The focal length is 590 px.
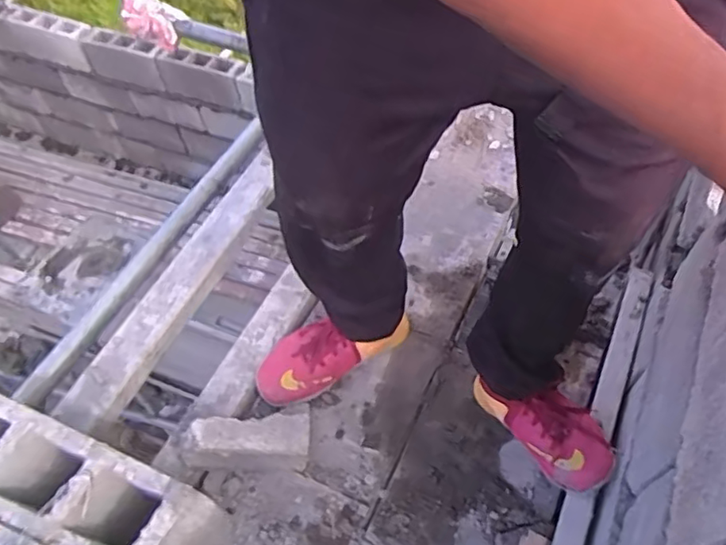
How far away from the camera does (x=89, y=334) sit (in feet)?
4.198

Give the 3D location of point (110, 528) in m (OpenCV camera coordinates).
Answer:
(-0.330, 0.339, 0.818)

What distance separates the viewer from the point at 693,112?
29.4cm

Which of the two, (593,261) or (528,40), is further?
(593,261)

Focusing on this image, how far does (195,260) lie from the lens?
1.177 meters

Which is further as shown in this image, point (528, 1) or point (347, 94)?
point (347, 94)

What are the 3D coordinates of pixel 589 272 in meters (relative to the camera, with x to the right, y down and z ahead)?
(0.250, -0.001, 0.630)

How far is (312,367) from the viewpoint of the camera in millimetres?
996

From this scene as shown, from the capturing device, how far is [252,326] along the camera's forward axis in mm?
1098

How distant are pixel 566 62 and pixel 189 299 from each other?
0.948 metres

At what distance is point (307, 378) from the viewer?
996 millimetres

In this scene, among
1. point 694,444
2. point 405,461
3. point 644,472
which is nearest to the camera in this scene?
point 694,444

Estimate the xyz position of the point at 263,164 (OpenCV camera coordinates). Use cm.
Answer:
(-20.9, -23.3, 133.1)

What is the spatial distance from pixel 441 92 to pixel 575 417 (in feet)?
1.953

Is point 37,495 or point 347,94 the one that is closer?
point 347,94

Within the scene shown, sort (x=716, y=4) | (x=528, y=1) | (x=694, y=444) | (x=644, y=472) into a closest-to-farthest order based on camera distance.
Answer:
(x=528, y=1), (x=716, y=4), (x=694, y=444), (x=644, y=472)

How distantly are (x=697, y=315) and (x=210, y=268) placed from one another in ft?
2.798

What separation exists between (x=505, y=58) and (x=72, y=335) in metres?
1.067

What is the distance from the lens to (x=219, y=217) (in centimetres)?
125.3

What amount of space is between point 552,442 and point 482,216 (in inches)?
20.93

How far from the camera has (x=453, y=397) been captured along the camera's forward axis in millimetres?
1020

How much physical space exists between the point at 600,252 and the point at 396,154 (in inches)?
9.07

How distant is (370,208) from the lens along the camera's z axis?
64.2cm
